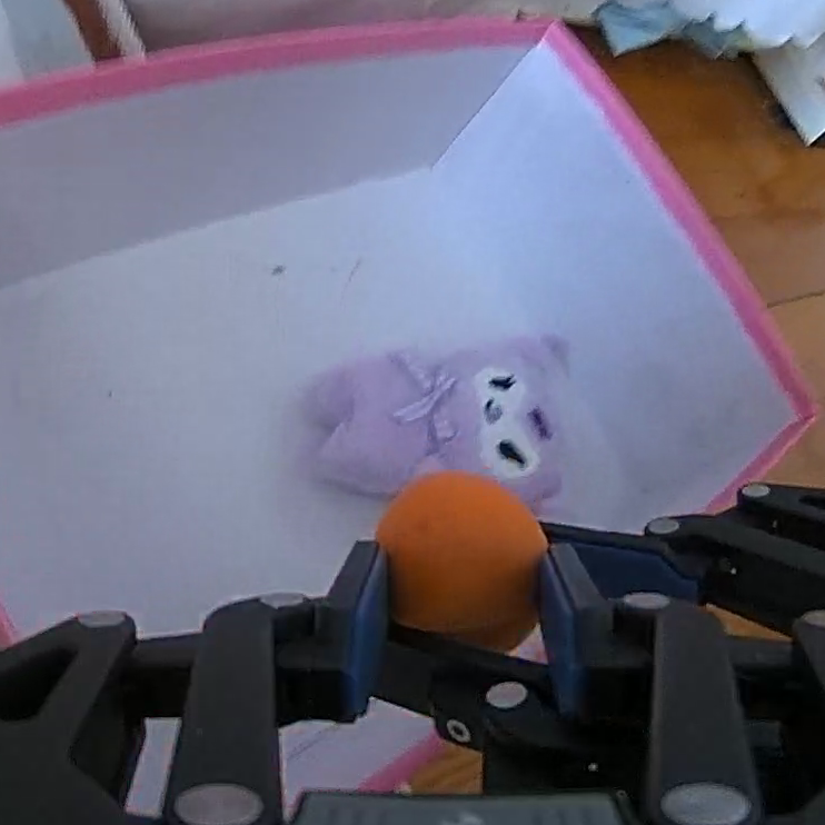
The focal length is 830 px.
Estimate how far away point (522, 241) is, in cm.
39.2
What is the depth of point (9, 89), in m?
0.191
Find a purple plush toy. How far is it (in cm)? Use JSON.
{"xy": [400, 416], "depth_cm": 30.1}
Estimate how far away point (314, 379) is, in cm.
32.9
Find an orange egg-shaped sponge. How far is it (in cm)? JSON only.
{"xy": [461, 547], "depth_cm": 14.3}
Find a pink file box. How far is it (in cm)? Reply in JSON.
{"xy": [116, 266], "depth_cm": 30.6}
